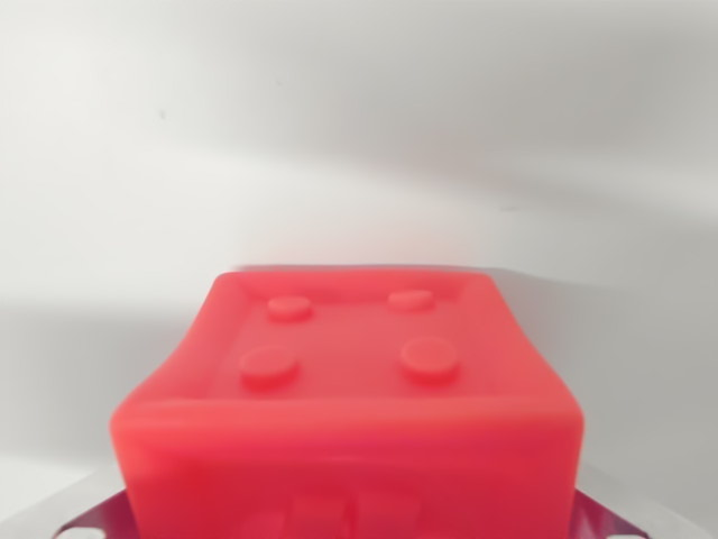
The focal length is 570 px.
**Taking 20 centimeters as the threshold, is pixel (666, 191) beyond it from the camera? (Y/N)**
N

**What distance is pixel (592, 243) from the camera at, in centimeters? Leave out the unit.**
11.4

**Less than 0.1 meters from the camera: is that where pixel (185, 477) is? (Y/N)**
Y

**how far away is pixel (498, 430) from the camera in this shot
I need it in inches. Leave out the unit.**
2.7

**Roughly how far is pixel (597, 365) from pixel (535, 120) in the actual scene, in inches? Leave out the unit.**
2.1

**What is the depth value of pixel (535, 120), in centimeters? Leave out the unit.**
10.7

